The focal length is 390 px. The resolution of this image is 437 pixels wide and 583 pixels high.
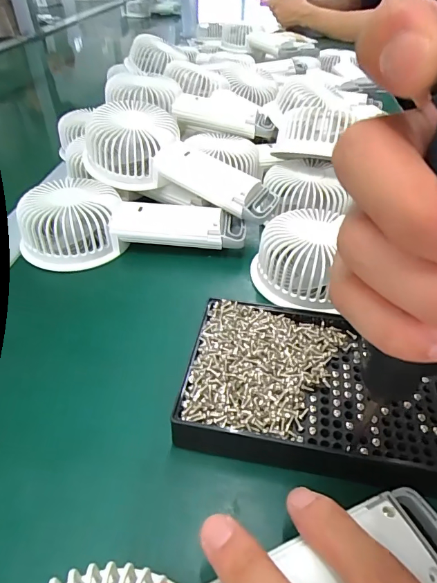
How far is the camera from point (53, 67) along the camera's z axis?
148.6cm

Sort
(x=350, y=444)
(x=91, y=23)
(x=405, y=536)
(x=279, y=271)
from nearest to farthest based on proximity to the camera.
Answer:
(x=405, y=536)
(x=350, y=444)
(x=279, y=271)
(x=91, y=23)

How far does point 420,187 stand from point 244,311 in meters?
0.152

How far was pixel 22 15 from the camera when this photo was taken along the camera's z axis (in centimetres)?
93.7

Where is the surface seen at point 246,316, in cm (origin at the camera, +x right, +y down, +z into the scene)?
(1.7, 1.5, 23.5)

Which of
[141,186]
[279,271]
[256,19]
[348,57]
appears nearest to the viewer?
[279,271]

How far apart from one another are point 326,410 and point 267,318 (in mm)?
63

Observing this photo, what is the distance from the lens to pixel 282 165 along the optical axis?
35.3cm

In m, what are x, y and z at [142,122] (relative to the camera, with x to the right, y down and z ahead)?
(-0.064, -0.143, 0.328)

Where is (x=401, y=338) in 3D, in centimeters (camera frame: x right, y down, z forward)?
(5.4, 1.4, 11.4)

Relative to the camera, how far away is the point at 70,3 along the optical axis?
1381 mm

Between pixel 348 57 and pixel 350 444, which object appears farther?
pixel 348 57

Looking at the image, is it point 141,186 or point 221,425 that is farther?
point 141,186

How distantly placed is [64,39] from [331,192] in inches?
60.14

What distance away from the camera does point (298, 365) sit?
0.216 meters

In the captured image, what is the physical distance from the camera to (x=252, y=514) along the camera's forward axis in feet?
0.575

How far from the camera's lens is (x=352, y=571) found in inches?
4.87

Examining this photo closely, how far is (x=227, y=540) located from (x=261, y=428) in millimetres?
58

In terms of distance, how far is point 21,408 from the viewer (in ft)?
0.899

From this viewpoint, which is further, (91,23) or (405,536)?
(91,23)

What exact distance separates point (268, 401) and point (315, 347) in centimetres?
4.8

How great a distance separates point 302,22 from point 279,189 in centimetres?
94.1

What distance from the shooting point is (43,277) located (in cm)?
29.3
